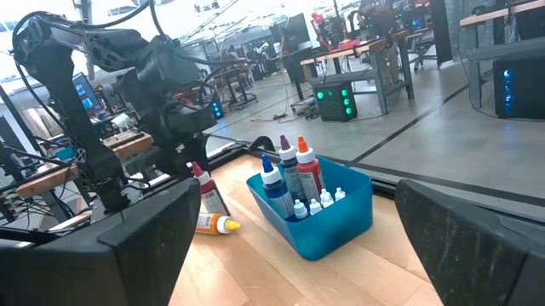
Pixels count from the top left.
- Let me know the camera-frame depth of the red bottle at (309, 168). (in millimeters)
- Maybe 384 mm.
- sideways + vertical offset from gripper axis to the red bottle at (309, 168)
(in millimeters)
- Shift 40 mm to the right and 98 mm down.
